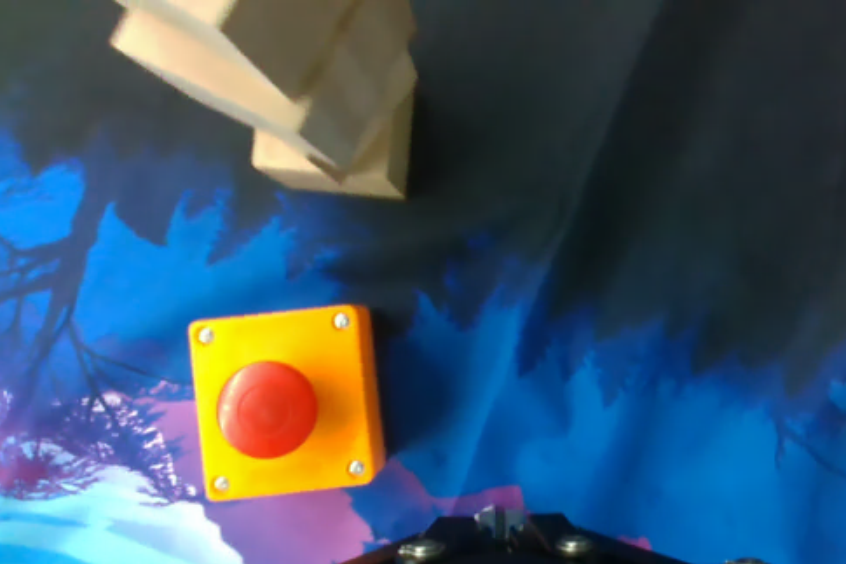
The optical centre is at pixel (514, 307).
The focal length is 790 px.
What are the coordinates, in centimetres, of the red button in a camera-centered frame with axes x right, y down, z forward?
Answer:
(-10.0, 3.8, 31.8)
